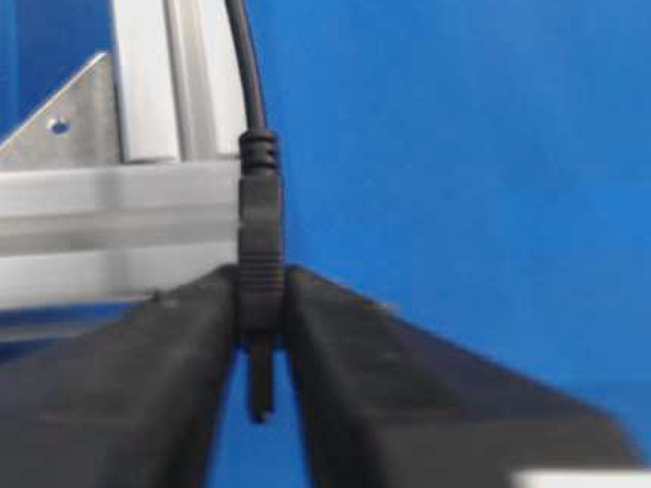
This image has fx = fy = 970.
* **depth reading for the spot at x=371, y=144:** 242mm
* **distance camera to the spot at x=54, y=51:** 232mm
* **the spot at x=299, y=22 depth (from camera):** 252mm
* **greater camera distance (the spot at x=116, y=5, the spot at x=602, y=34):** the spot at x=602, y=34
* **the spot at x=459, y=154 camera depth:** 246mm
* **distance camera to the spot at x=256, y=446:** 205mm
